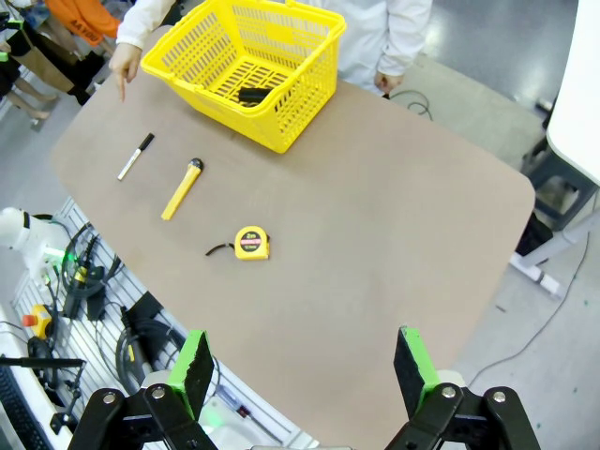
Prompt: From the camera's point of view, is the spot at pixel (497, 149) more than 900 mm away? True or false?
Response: true

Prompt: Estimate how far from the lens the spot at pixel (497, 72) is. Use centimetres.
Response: The depth is 165.4 cm.

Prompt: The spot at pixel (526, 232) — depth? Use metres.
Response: Roughly 1.291 m.

